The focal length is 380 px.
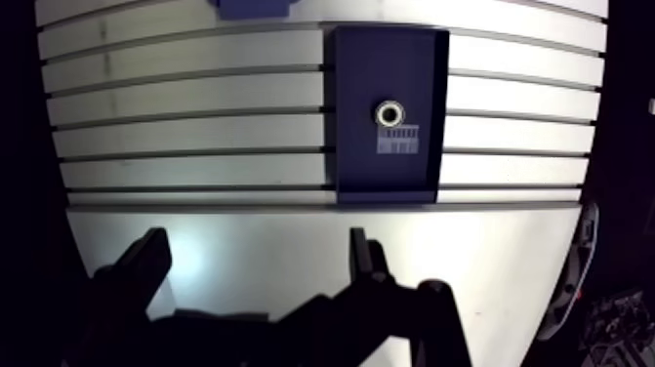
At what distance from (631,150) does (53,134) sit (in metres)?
2.12

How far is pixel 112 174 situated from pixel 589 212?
71.7cm

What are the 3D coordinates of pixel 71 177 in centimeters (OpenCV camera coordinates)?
(-38.6, -1.2, 47.0)

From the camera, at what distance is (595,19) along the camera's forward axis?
384mm

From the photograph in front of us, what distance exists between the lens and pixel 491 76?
42.2 centimetres

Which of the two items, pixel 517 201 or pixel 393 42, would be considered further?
pixel 517 201

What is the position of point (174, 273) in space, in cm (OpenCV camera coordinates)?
(-23.1, 13.5, 52.0)

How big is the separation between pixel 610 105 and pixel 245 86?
63.64 inches

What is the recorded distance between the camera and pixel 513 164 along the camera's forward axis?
0.46m

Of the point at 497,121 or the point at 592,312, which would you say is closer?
the point at 497,121

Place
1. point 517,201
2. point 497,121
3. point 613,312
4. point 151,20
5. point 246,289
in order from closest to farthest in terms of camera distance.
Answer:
1. point 151,20
2. point 497,121
3. point 517,201
4. point 246,289
5. point 613,312

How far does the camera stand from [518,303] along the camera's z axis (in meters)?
0.54

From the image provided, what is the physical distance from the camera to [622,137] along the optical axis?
135.6cm

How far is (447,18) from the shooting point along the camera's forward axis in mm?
391

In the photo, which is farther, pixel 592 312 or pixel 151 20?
pixel 592 312

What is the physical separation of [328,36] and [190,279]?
39.0 centimetres

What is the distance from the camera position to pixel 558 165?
46.2cm

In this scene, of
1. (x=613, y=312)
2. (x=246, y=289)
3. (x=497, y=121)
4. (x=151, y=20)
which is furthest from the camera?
(x=613, y=312)

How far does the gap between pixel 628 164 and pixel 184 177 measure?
76.23 inches

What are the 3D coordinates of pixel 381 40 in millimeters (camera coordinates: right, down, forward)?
(61, -162, 399)

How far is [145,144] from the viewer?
1.484 feet

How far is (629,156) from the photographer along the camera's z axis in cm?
139.8

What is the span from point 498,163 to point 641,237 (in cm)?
201.3
